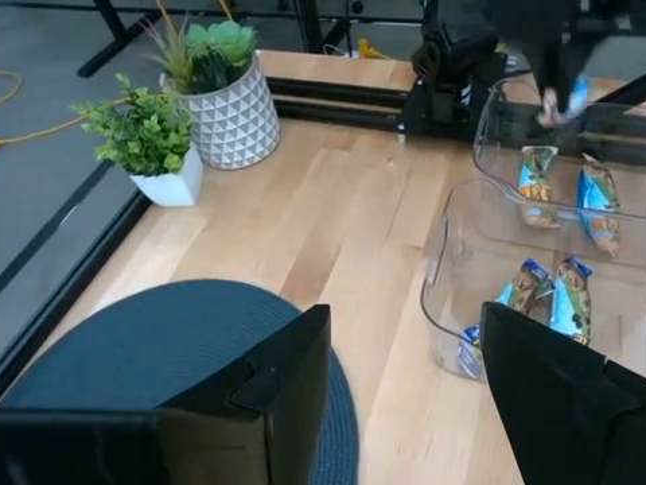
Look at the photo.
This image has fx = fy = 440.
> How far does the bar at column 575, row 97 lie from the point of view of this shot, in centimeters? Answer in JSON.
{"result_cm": 37.8}
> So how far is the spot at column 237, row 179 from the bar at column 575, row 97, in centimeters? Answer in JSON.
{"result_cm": 43.2}
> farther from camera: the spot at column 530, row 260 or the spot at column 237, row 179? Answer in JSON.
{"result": "spot at column 237, row 179"}
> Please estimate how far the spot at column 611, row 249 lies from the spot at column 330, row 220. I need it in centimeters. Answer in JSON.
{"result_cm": 32.5}
